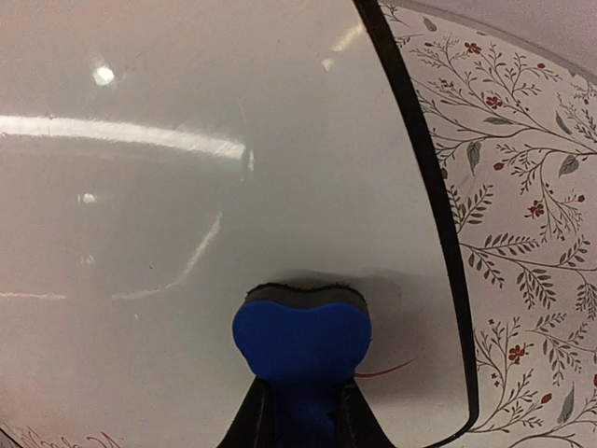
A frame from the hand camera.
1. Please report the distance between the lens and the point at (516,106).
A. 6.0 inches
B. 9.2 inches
B
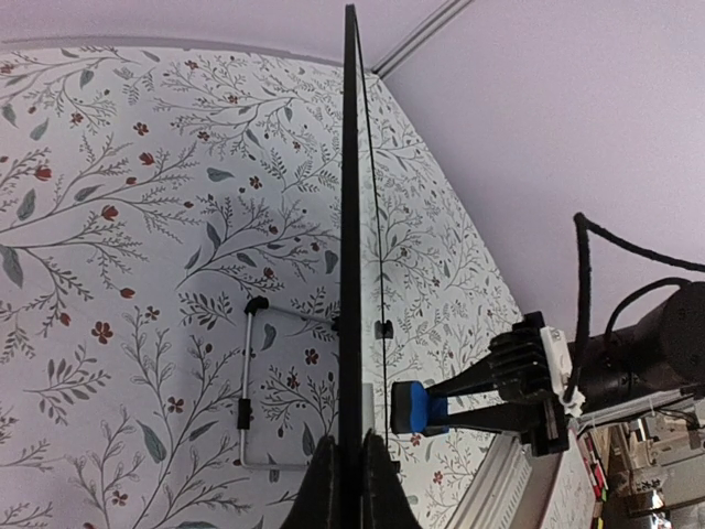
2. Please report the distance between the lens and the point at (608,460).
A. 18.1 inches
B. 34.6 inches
B
